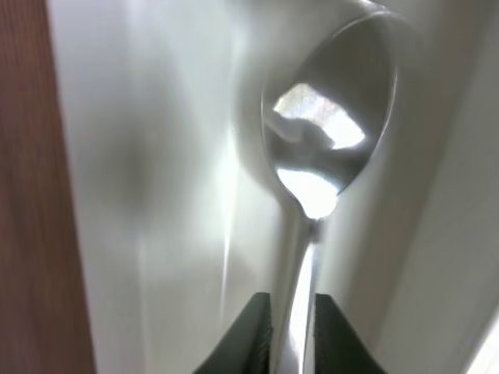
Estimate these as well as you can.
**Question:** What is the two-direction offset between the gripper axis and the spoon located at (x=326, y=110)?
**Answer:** 1.3cm to the right and 4.7cm up

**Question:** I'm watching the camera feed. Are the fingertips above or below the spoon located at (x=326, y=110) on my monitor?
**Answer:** below

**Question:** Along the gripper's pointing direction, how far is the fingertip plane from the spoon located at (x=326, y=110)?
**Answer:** 4.3cm

